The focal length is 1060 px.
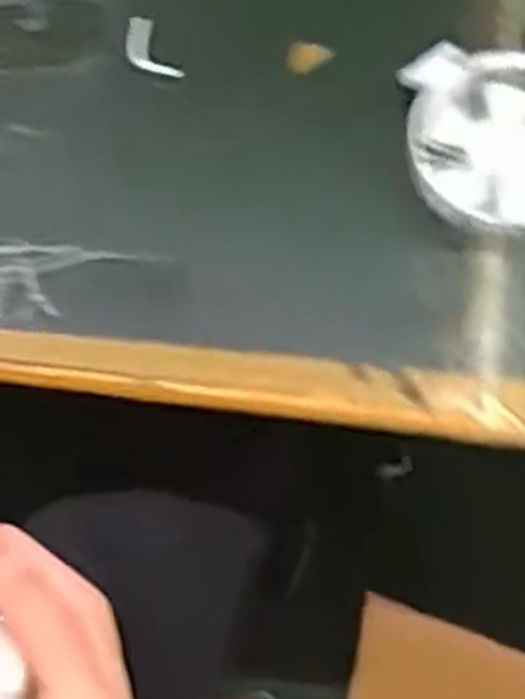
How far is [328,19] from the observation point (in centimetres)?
73.9

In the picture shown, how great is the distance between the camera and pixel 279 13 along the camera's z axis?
72.8 cm

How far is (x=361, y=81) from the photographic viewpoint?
0.610 m

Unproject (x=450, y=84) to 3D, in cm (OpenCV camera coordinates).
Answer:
(9.4, -13.3, 57.8)

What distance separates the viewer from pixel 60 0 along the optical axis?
60.4 cm

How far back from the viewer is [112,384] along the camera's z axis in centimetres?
53.9

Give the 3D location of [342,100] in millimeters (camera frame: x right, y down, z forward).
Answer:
(42, -134, 606)

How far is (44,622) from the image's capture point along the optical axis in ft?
1.087

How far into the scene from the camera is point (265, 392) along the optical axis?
1.772 ft

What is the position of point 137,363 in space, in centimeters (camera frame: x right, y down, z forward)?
(-6.3, 0.8, 53.5)

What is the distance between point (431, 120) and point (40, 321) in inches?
8.87

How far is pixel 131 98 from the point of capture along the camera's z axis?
1.926 feet

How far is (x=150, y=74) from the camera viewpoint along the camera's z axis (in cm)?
58.8
